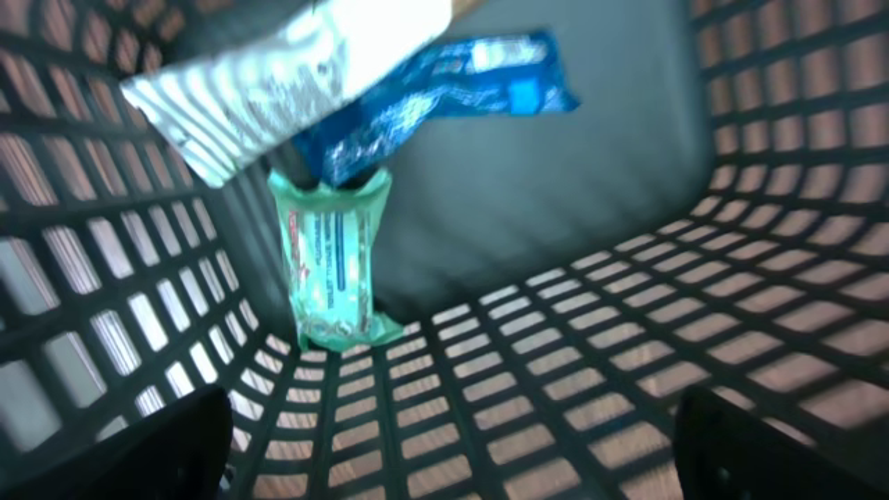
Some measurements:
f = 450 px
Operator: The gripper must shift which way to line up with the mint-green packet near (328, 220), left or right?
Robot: left
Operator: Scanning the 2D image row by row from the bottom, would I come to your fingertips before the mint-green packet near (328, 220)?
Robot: yes
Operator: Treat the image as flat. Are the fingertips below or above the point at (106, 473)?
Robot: above
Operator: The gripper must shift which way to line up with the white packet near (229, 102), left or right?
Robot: left
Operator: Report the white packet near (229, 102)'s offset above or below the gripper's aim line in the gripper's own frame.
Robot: 1.4 inches up
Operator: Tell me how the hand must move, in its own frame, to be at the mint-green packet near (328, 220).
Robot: 2.9 inches left, 1.3 inches down, 7.4 inches forward
